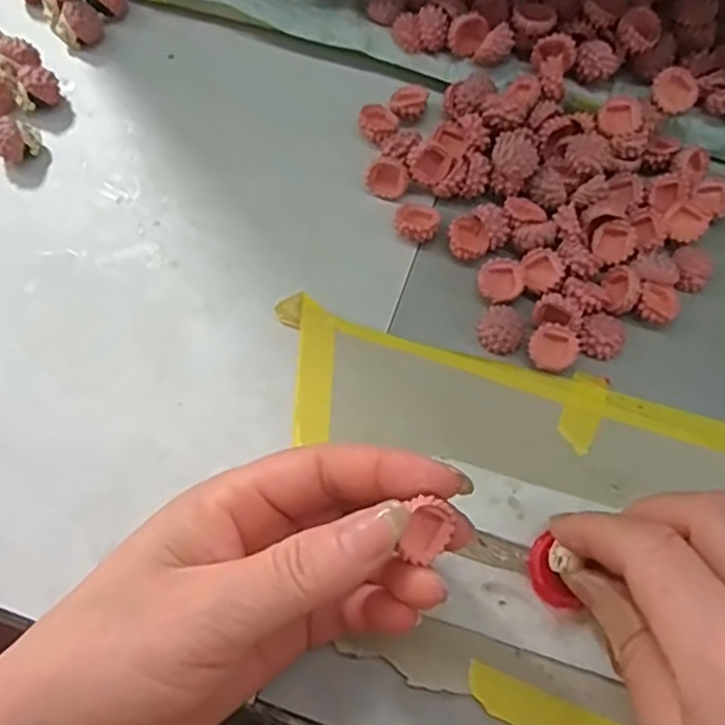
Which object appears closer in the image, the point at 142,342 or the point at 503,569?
the point at 503,569

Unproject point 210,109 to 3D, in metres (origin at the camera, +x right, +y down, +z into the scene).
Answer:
(-0.076, -0.126, 0.337)

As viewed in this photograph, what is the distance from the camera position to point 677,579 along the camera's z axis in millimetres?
190

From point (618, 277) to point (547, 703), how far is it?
0.564 feet

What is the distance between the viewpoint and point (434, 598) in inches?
7.72

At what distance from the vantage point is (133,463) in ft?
0.872

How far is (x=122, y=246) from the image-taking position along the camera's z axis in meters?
0.307

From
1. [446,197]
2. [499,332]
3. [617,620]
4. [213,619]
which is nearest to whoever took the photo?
[213,619]

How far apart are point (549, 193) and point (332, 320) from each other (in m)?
0.113

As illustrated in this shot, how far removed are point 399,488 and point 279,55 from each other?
24.7 cm

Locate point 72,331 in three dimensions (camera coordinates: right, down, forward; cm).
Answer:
(-12.5, -1.3, 29.1)

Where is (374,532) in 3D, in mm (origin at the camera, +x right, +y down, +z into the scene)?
(3, 50, 197)

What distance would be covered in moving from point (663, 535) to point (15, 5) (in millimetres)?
404

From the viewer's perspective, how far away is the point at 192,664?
182 mm

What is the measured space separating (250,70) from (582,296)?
0.663 ft

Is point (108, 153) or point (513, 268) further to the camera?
point (108, 153)

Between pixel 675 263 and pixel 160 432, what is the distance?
0.229 metres

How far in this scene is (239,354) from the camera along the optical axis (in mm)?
289

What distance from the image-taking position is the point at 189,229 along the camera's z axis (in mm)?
312

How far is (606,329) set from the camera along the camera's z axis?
281 millimetres

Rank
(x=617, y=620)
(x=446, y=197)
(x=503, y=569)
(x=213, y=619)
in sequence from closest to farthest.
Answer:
(x=213, y=619), (x=617, y=620), (x=503, y=569), (x=446, y=197)

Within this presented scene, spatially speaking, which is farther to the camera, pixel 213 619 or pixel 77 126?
pixel 77 126

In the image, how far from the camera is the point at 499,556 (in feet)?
0.839
